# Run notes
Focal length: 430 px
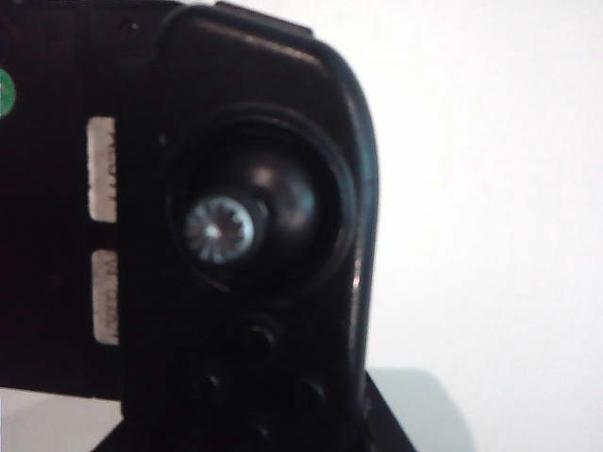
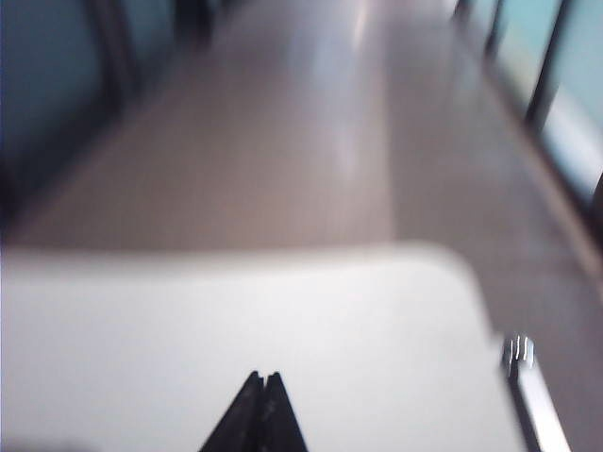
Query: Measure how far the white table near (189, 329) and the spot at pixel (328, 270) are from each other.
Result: My estimate is 13.8 centimetres.
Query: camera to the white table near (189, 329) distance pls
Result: 36.8 centimetres, roughly.
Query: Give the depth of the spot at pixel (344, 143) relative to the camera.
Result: I'd say 213.1 centimetres.
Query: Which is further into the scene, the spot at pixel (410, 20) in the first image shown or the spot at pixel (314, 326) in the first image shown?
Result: The spot at pixel (410, 20) in the first image shown is more distant.
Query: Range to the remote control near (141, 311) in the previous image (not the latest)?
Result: The depth is 7.9 centimetres.
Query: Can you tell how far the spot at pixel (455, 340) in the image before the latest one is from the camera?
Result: The depth is 11.6 centimetres.
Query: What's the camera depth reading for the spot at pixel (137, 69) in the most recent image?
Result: It's 251.0 centimetres away.
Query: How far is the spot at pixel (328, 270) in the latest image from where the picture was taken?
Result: 41.3 centimetres or so.
